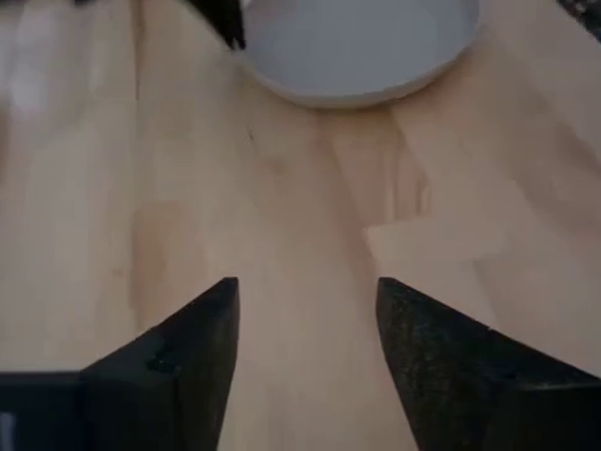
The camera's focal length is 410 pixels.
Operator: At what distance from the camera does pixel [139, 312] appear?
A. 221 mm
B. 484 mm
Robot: A. 221 mm
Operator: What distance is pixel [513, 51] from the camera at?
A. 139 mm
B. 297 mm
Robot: B. 297 mm
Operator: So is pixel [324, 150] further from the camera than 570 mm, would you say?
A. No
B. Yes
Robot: A. No
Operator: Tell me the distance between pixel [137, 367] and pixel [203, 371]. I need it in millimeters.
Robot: 13 mm
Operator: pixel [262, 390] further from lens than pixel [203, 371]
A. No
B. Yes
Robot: B. Yes
